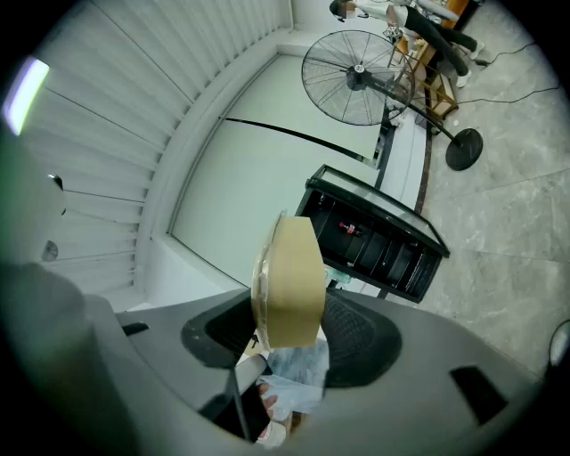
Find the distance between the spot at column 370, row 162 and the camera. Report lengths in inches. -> That's 49.5 in.
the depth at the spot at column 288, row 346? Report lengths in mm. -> The camera is 94 mm from the spot at column 288, row 346.
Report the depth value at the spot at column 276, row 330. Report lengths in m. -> Roughly 0.085 m.
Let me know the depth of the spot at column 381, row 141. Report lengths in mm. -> Maybe 1440 mm.
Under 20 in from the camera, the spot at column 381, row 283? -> No
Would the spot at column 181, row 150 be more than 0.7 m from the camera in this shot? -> Yes
